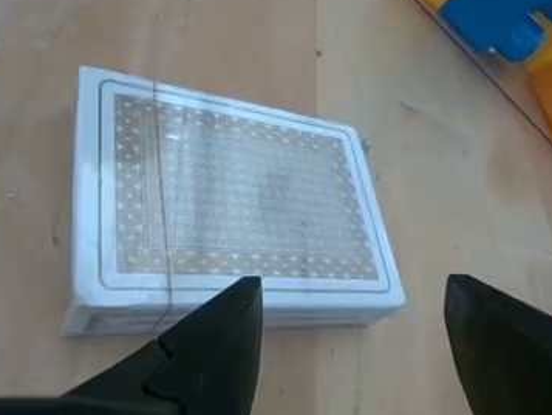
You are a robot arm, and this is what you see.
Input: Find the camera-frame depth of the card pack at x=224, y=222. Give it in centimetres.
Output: 13
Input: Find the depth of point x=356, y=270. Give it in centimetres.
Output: 14
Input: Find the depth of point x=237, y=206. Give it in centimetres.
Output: 14
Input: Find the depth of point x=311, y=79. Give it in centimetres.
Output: 21
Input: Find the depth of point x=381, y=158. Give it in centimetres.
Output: 21
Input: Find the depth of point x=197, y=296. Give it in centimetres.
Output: 12
